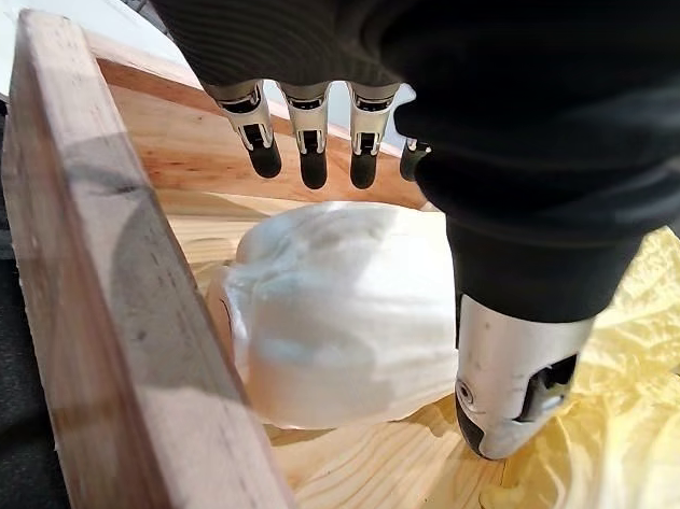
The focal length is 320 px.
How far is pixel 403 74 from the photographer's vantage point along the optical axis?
0.193 feet

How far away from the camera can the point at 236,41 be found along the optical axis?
0.073 meters

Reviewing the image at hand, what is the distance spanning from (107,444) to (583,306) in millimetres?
109

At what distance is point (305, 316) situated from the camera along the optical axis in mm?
132

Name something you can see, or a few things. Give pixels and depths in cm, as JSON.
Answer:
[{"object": "napa cabbage", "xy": [340, 308], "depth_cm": 13.3}, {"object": "wooden bin", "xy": [114, 319], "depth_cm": 7.0}]

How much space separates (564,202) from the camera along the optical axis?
0.161ft

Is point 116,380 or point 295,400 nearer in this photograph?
point 116,380

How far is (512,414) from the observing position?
0.253 feet

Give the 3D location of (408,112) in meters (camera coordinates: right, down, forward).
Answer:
(0.013, -0.026, 0.060)

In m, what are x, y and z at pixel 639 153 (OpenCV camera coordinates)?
(0.041, -0.014, 0.044)

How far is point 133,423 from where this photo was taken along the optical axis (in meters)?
0.063

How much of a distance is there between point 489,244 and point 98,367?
0.293ft

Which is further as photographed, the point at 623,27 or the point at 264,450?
the point at 264,450

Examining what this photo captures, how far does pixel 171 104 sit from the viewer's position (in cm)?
17.0

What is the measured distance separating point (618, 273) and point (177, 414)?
0.293 ft

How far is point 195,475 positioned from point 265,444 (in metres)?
0.013

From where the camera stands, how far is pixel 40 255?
12.4 centimetres

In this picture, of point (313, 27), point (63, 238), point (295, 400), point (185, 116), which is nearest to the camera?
point (313, 27)
